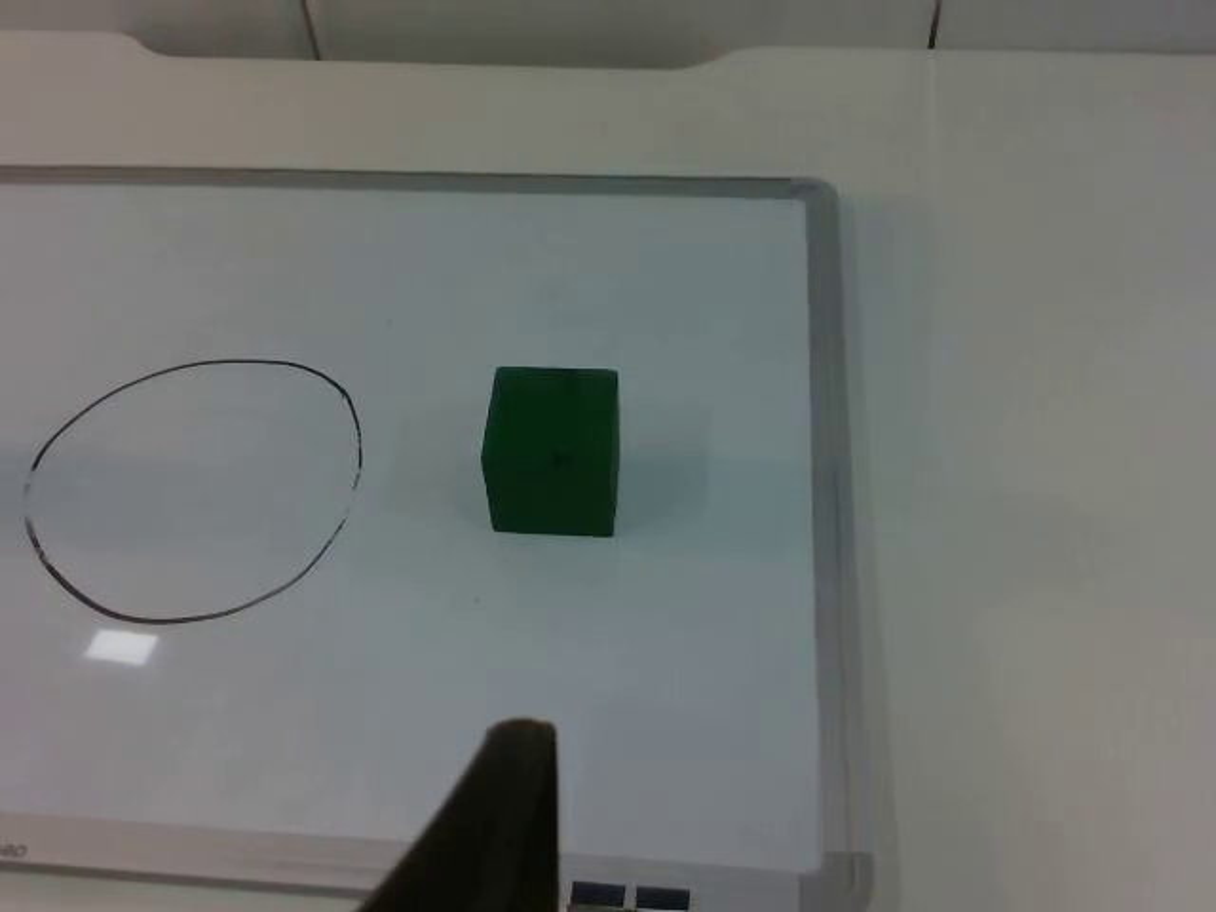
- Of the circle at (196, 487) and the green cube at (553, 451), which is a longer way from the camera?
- I think the circle.
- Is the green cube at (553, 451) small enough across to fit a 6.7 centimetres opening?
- yes
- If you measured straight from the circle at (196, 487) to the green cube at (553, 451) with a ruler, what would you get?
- The distance is about 16.8 centimetres.
